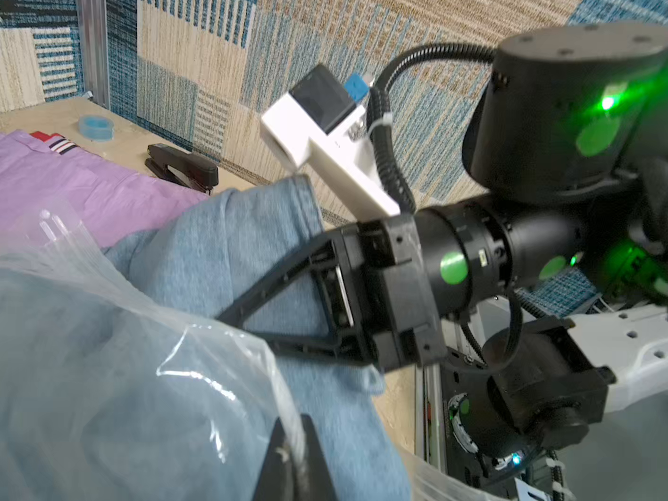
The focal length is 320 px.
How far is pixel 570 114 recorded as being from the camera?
142 millimetres

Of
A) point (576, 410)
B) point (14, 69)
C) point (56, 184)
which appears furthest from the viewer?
point (14, 69)

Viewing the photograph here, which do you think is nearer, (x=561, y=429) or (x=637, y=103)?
(x=637, y=103)

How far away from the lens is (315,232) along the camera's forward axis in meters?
0.17

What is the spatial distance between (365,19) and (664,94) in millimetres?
420

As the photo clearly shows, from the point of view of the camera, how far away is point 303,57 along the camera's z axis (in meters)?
0.51

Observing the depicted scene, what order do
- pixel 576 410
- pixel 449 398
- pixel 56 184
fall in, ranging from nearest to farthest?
pixel 576 410, pixel 56 184, pixel 449 398

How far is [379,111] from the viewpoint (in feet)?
0.59

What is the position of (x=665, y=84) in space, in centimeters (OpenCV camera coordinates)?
(12.7, -6.1, 14.0)

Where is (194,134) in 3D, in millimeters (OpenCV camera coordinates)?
(-293, -226, 627)

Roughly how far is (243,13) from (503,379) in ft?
1.93

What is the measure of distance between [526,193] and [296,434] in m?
0.15

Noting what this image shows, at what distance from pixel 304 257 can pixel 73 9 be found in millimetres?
717

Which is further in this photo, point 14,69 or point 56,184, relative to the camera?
point 14,69

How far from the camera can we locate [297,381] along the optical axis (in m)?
0.17

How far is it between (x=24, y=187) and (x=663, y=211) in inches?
19.22

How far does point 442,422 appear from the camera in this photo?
373 millimetres

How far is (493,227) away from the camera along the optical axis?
0.18 m

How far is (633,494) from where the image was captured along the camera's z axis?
418mm

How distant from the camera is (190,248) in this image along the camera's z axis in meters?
0.17

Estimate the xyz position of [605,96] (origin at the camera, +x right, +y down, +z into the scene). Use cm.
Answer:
(10.5, -5.7, 13.8)

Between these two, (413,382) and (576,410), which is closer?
(576,410)

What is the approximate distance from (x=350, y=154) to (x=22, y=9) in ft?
2.13
